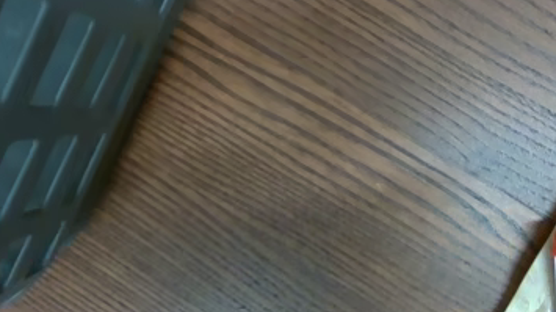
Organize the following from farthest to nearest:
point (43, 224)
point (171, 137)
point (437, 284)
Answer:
point (171, 137), point (437, 284), point (43, 224)

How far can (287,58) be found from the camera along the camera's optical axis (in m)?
0.228

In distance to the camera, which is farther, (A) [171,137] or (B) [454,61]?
(A) [171,137]

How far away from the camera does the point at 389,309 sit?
221mm

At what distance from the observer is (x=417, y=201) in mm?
218

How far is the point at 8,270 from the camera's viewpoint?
0.185 m

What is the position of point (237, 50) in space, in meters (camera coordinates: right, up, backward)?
(-0.017, 0.046, -0.232)

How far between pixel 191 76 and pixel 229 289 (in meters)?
0.098

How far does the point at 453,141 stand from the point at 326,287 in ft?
0.282

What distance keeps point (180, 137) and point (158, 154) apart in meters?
0.013

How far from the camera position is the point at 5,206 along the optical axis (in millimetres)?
158

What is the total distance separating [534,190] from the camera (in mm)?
208

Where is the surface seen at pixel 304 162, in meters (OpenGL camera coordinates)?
(0.012, -0.003, -0.227)

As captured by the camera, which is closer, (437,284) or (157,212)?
(437,284)

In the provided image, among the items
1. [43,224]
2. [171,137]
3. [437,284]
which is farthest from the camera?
[171,137]

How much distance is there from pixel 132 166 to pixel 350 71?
108 mm

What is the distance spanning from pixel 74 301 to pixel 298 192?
121 mm

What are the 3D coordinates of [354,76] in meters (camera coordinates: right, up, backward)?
(0.034, 0.035, -0.222)

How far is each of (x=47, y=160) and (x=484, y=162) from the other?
0.549 ft

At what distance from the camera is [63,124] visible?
16.9 cm

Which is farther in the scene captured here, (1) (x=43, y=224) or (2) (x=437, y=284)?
(2) (x=437, y=284)

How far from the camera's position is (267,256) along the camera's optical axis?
9.11 inches

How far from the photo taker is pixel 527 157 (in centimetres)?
20.9
